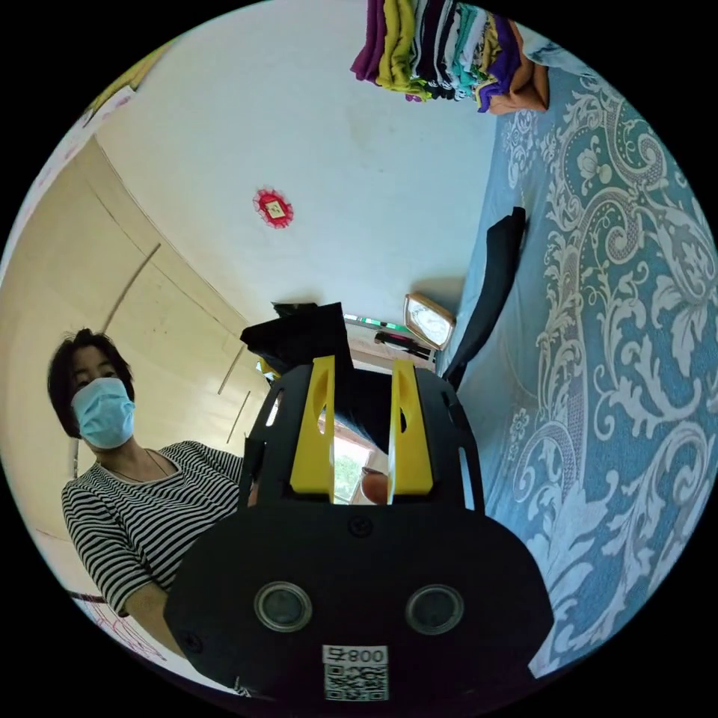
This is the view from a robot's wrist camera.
For this image, determine the depth of the spot at pixel <296, 307>. (in m) Tell me briefly. From where the picture was taken, the spot at pixel <296, 307> is about 1.711 m away.
For this image, determine the depth of the spot at pixel <491, 250>. (in m) Tell me briefly. From where the picture was taken, the spot at pixel <491, 250> is about 0.303 m away.
For this image, determine the depth of the spot at pixel <295, 280>. (in m) Tell me briefly. From where the picture was taken, the spot at pixel <295, 280> is about 1.400 m away.
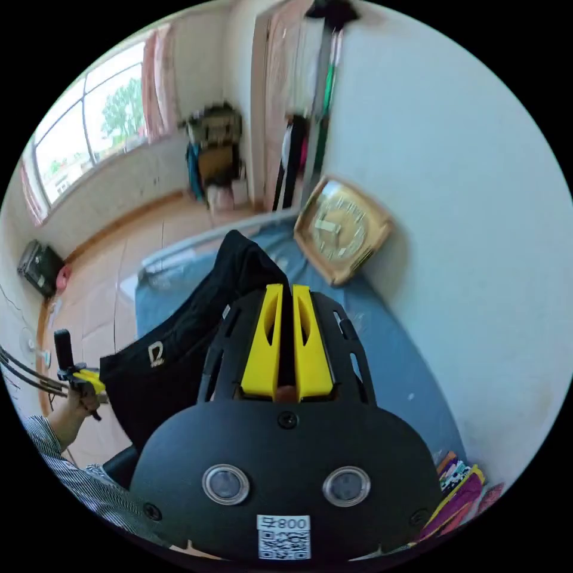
For this image, determine the depth of the spot at pixel <400, 215>. (in m) Tell me briefly. From where the picture was taken, the spot at pixel <400, 215> is about 0.413 m away.
For this image, determine the depth of the spot at pixel <219, 166>. (in m) Tell me briefly. From where the picture was taken, the spot at pixel <219, 166> is about 1.379 m away.
For this image, determine the depth of the spot at pixel <152, 242>. (in m) Tell me briefly. From where the picture was taken, the spot at pixel <152, 242> is about 1.503 m away.
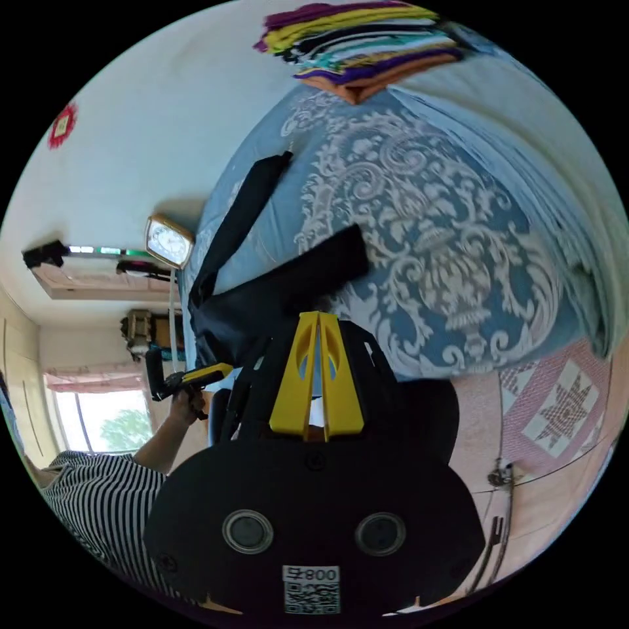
For this image, determine the depth of the spot at pixel <288, 204>. (in m) Tell me briefly. From where the picture was taken, the spot at pixel <288, 204> is about 0.298 m away.
For this image, determine the depth of the spot at pixel <196, 264>. (in m) Tell me briefly. From where the picture was taken, the spot at pixel <196, 264> is about 0.757 m away.
For this image, determine the depth of the spot at pixel <344, 417>. (in m) Tell me briefly. From where the picture was taken, the spot at pixel <344, 417> is about 0.063 m away.
